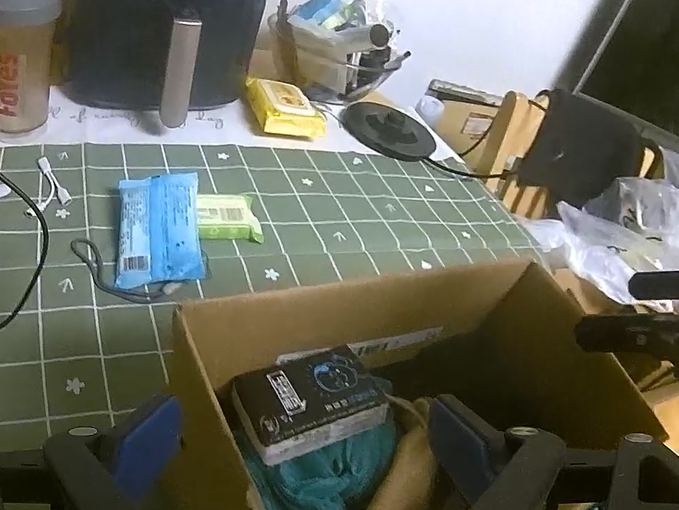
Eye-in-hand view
(1) The blue soft packet @ (159, 241) is where the cardboard box @ (480, 334) has to end up. Which way does it move, left or right?
Solution: Left.
(2) Answer up or down. In the frame, which way is the cardboard box @ (480, 334) from the blue soft packet @ (159, 241)?
Solution: Down.
(3) Is the blue soft packet @ (159, 241) more than 200 mm wide from edge to edge? Yes or no?
Solution: No.
